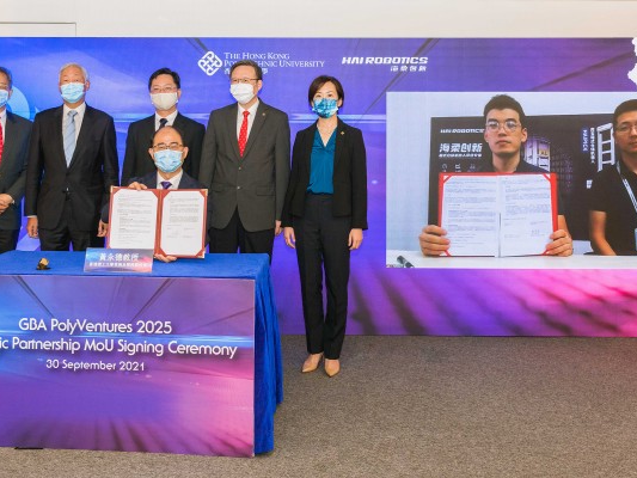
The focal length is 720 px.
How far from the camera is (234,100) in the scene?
4.70m

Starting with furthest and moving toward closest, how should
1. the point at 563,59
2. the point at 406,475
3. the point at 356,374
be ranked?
the point at 563,59 > the point at 356,374 > the point at 406,475

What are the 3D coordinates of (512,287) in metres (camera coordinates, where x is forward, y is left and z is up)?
(4.84, -1.30, -0.33)

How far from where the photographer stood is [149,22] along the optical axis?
510cm

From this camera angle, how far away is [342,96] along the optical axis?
3793 mm

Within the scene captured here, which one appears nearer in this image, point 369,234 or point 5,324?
point 5,324

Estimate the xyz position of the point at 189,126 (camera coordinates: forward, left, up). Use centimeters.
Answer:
(406, 73, 64)

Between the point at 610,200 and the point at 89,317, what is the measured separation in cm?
352

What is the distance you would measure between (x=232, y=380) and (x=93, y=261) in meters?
0.70

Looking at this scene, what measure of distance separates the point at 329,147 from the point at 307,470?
1.76 m

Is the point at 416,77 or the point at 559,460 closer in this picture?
the point at 559,460

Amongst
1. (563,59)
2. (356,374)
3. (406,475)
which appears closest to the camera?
(406,475)

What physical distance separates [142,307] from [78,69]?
1.93 metres

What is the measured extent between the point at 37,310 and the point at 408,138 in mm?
2848

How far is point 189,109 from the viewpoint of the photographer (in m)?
4.77

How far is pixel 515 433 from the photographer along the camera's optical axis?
3024mm

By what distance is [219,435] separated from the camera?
2.72m

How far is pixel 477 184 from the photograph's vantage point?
4785 millimetres

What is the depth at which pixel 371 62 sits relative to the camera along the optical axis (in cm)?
477

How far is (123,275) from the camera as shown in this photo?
269 cm

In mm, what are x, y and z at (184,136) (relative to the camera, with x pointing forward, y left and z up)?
(4025, 754, 576)

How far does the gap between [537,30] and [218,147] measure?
8.61 ft

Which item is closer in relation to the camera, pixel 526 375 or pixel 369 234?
pixel 526 375
